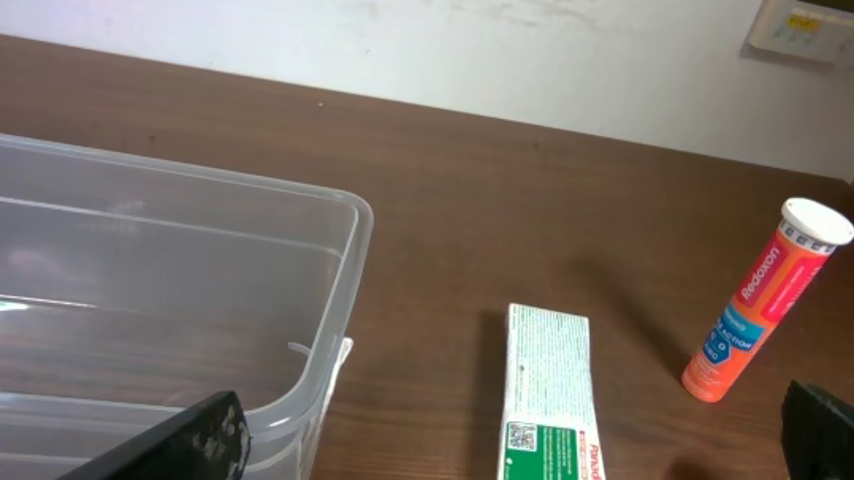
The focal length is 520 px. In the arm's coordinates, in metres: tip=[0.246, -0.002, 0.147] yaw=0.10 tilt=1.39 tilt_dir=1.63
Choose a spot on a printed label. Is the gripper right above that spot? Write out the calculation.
Printed label: at (773, 255)
Where the gripper would land: below the picture
Gap right in the picture ≈ 0.156 m
Gap up in the picture ≈ 0.152 m
Picture right, in the arm's axes = (cos(yaw), sin(yaw)) = (cos(0.10), sin(0.10)) = (0.995, 0.100)
Picture up, in the arm's axes = (-sin(yaw), cos(yaw)) = (-0.100, 0.995)
Move = gap right × picture right + gap up × picture up = 0.156 × (0.995, 0.100) + 0.152 × (-0.100, 0.995) = (0.140, 0.167) m
New position = tip + move = (0.246, -0.002) + (0.140, 0.167) = (0.386, 0.165) m
Length of the move = √(0.140² + 0.167²) = 0.218 m
Lined up (within 0.02 m)? 0.218 ≥ 0.02, so no
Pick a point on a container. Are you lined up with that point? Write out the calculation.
Container: at (816, 230)
Where the gripper would land: below the picture
Gap right in the picture ≈ 0.162 m
Gap up in the picture ≈ 0.144 m
Picture right, in the arm's axes = (cos(yaw), sin(yaw)) = (cos(0.10), sin(0.10)) = (0.995, 0.100)
Picture up, in the arm's axes = (-sin(yaw), cos(yaw)) = (-0.100, 0.995)
Move = gap right × picture right + gap up × picture up = 0.162 × (0.995, 0.100) + 0.144 × (-0.100, 0.995) = (0.147, 0.159) m
New position = tip + move = (0.246, -0.002) + (0.147, 0.159) = (0.393, 0.157) m
Length of the move = √(0.147² + 0.159²) = 0.217 m
Lined up (within 0.02 m)? 0.217 ≥ 0.02, so no
